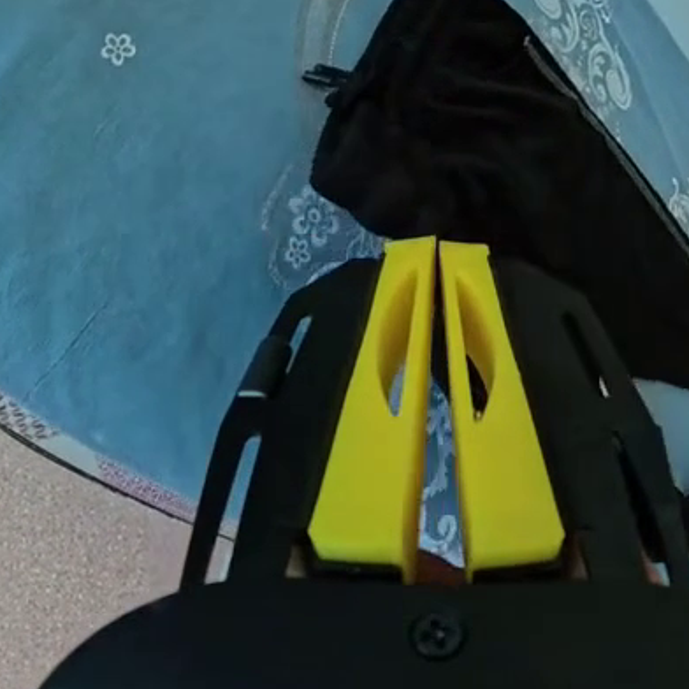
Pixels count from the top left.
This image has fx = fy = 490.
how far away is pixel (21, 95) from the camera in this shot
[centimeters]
23.0 cm

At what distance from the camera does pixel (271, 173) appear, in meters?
0.308 m

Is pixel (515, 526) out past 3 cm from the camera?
yes

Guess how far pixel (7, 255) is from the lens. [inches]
9.1 in

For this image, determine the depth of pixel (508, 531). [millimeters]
66 mm

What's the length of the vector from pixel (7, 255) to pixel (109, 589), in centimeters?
65.8 cm

